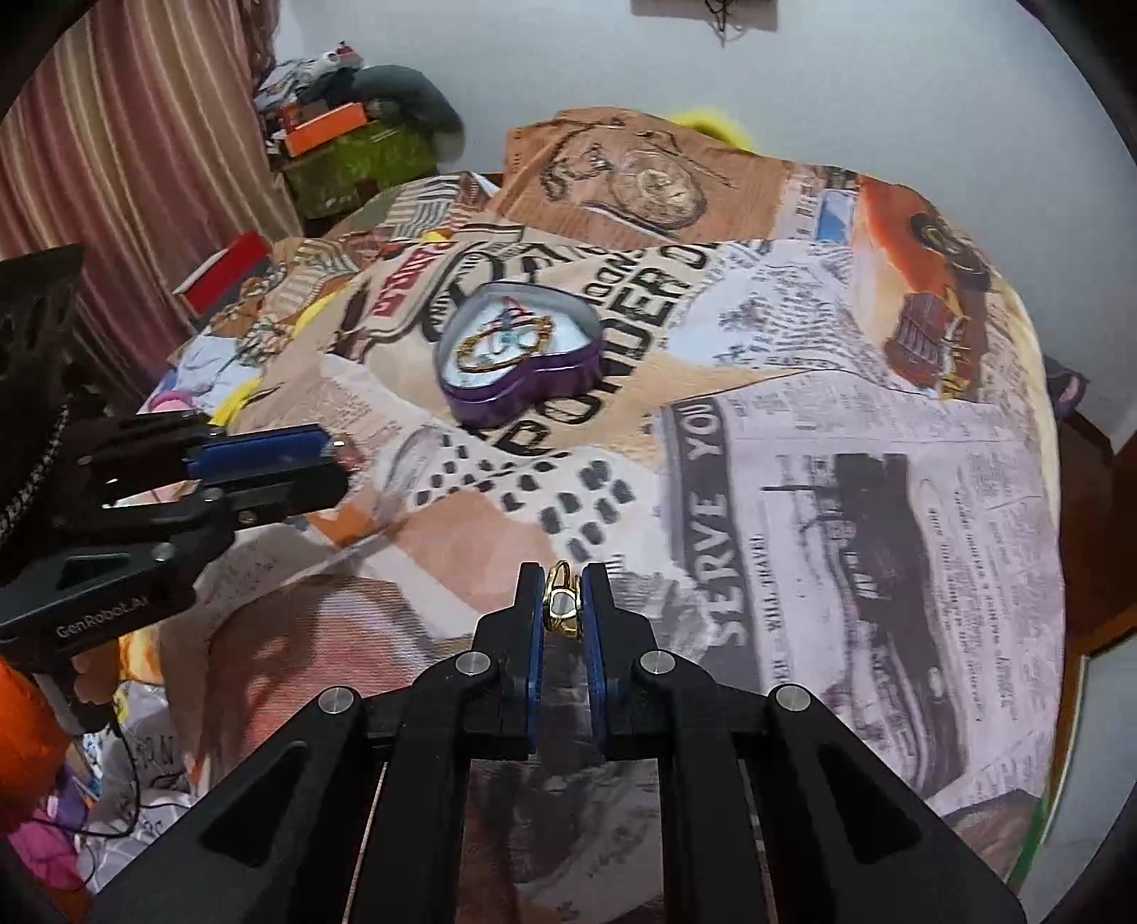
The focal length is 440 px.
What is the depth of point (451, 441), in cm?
24.7
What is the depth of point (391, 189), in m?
0.944
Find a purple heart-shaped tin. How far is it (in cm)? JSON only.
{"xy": [546, 373], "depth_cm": 24.3}
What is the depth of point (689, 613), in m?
0.145
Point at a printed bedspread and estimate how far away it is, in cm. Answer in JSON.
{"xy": [807, 466], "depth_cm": 17.9}
